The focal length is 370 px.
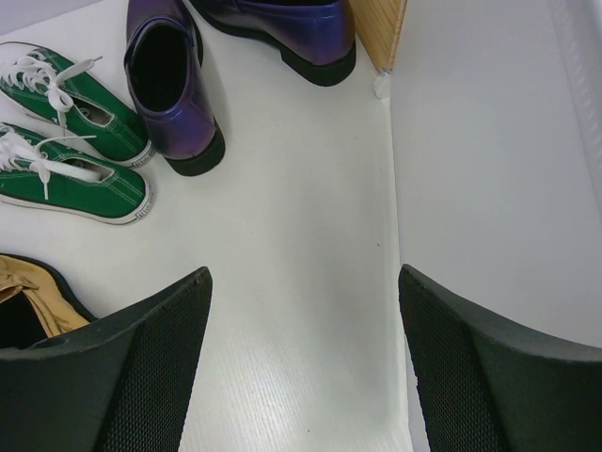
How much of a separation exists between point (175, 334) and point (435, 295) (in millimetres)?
77

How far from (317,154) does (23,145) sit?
314 millimetres

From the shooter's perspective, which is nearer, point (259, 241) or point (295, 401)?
point (295, 401)

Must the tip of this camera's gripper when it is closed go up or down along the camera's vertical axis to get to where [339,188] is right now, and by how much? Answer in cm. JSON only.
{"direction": "up", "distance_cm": 6.4}

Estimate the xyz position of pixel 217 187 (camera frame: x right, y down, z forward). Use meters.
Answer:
(-0.105, -0.047, 0.439)

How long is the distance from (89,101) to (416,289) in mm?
437

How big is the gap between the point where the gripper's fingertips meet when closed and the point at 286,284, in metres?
0.256

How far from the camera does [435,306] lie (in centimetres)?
10.3

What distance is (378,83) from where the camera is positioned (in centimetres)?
46.4

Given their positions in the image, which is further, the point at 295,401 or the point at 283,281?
the point at 283,281

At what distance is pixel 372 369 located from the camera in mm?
371

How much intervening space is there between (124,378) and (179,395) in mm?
37

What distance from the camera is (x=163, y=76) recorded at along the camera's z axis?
1.338 feet

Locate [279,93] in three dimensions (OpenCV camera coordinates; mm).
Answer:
(-34, -172, 472)

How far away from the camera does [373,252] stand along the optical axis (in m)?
0.406

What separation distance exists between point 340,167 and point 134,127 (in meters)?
0.239

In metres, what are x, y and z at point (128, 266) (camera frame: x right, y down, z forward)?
(-0.202, 0.044, 0.416)

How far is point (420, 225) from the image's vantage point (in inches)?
16.10

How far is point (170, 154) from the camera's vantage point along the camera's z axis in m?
0.403

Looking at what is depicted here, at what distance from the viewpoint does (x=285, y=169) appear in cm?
44.0

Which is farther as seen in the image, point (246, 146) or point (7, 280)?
point (246, 146)

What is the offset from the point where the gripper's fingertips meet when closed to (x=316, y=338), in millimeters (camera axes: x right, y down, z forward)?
(12, 96, 233)

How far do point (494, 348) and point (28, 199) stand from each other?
0.499 meters

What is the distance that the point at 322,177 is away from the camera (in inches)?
17.12

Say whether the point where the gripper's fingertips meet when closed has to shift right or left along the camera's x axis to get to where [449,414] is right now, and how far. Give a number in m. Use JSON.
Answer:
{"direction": "right", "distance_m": 0.039}
